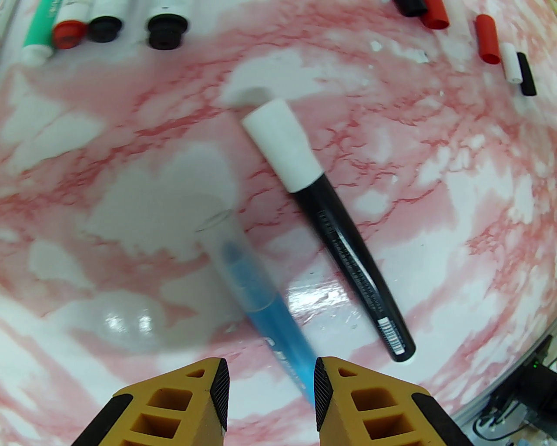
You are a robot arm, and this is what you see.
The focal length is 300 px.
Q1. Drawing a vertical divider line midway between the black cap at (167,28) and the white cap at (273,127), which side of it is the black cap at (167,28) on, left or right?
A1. left

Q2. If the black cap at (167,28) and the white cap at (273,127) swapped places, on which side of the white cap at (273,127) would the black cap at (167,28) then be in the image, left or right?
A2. right

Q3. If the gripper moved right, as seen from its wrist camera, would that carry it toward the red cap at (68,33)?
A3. no

